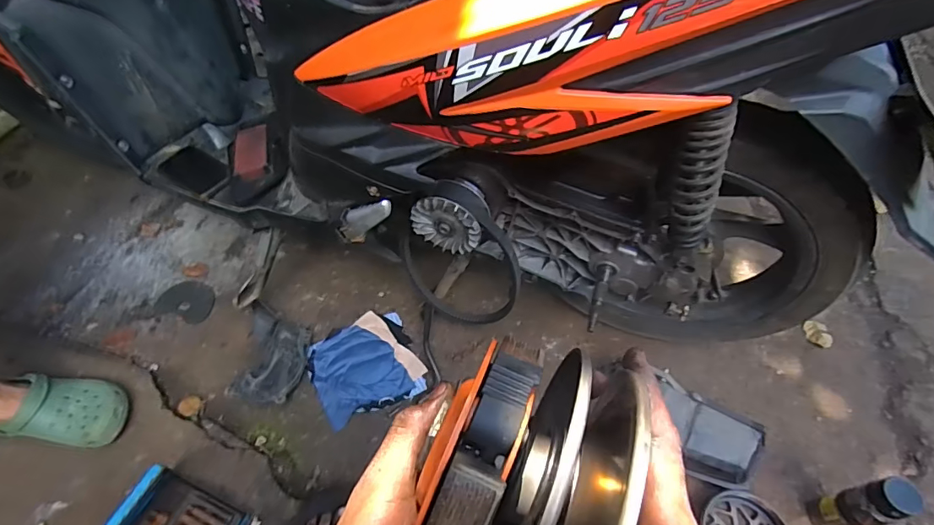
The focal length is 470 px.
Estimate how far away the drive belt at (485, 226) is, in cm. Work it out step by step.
Edge pixels: (427, 195), (513, 307)
Real size ≈ 24.8 cm
Apparent size = √((513 - 427)² + (307 - 195)²) = 141 px
Depth = focal length · real size / apparent size = 470 · 24.8 / 141 = 82.7 cm
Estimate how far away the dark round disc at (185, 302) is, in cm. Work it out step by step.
Edge pixels: (155, 302), (215, 302)
Real size ≈ 13.0 cm
Apparent size = 215 - 155 = 60 px
Depth = focal length · real size / apparent size = 470 · 13.0 / 60 = 101.8 cm
